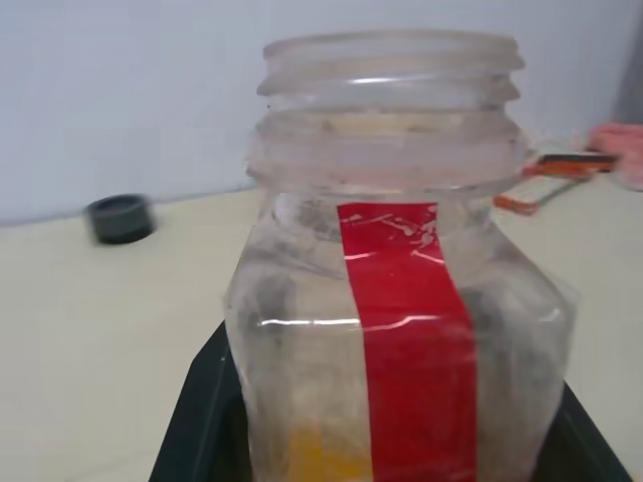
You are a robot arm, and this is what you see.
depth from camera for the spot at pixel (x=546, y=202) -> Around 20.6 in
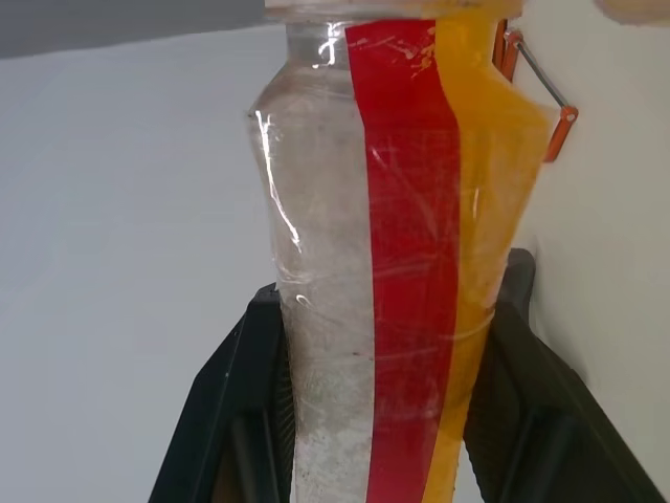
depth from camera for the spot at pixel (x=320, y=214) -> Around 2.5 in
